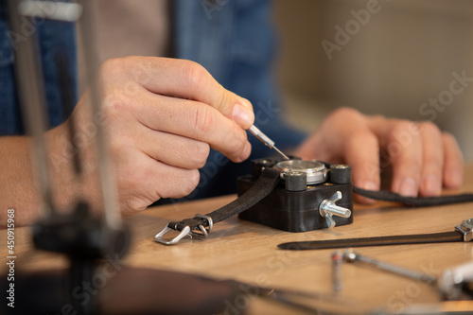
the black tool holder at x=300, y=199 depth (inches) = 18.2
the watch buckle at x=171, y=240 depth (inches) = 17.8
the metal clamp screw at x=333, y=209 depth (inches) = 18.3
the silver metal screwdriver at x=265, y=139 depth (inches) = 20.1
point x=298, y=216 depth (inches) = 18.3
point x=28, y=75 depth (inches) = 13.1
